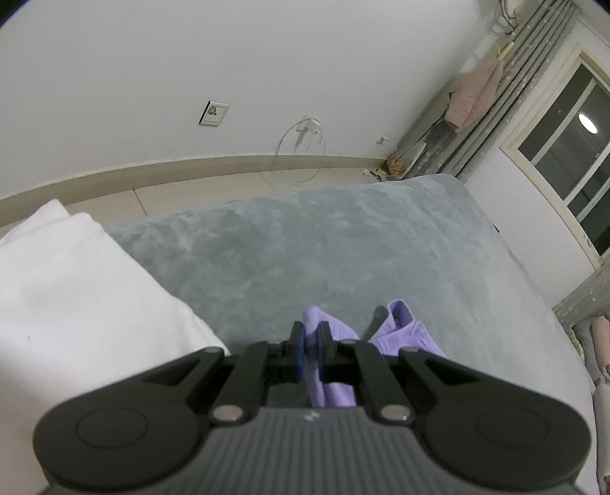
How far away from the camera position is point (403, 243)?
0.45 metres

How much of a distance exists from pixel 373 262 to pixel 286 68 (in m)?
0.87

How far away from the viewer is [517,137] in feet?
5.54

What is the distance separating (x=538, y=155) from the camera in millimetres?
1676

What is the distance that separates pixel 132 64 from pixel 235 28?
12.46 inches

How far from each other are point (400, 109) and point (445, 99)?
56.4 cm

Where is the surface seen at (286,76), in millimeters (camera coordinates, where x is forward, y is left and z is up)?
(882, 95, 689)

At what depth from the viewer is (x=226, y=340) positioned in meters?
0.19

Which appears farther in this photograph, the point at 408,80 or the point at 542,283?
the point at 542,283

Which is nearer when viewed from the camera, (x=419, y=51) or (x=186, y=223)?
(x=186, y=223)

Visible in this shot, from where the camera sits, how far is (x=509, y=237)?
192.2 cm

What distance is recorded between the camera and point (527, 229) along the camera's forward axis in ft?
5.96

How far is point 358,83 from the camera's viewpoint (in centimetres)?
116.9

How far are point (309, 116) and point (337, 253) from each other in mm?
1054

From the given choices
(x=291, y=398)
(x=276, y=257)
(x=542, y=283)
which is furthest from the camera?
(x=542, y=283)

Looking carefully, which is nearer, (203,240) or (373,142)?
(203,240)

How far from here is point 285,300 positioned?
0.800 ft

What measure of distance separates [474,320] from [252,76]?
37.43 inches

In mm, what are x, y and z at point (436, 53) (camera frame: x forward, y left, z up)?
(1299, -789, 1327)

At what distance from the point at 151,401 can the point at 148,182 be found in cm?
97.5

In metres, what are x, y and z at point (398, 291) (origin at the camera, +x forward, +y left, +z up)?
(0.356, -0.113, -0.038)

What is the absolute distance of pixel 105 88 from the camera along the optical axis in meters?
0.48

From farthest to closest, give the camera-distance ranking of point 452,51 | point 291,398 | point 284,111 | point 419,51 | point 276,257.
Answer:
point 452,51, point 419,51, point 284,111, point 276,257, point 291,398
